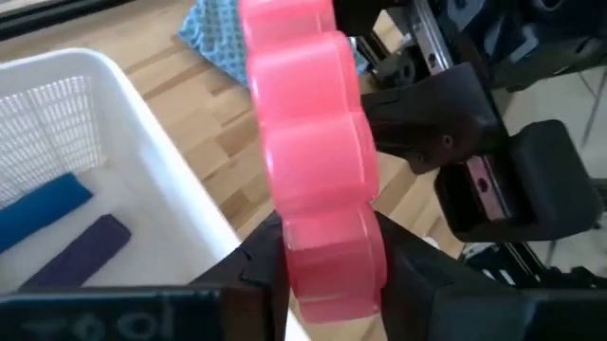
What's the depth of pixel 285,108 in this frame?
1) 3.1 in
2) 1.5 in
1) 3.1 in

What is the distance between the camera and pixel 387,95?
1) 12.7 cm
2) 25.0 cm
1) 12.7 cm

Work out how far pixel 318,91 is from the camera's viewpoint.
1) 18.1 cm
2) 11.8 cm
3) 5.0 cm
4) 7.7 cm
4) 7.7 cm

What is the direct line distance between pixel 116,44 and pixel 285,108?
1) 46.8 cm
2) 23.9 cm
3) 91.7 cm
1) 46.8 cm

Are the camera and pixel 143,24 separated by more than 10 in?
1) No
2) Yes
2) Yes

